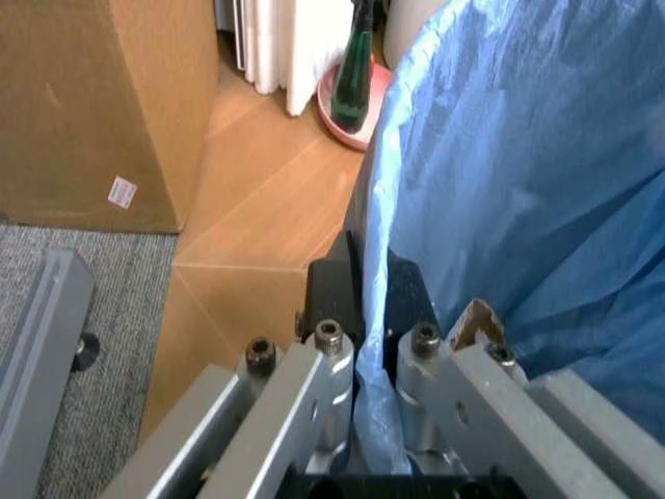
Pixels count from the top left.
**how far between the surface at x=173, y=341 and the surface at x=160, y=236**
About 14 centimetres

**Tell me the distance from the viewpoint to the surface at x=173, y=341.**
About 48 centimetres

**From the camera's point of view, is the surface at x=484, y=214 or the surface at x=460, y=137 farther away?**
The surface at x=484, y=214

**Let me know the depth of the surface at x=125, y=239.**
About 54 centimetres

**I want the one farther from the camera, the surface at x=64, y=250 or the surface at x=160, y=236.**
The surface at x=160, y=236

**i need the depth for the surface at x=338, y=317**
About 9 centimetres

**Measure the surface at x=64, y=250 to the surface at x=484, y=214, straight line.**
About 47 centimetres

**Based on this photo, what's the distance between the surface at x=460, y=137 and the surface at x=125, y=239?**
About 54 centimetres

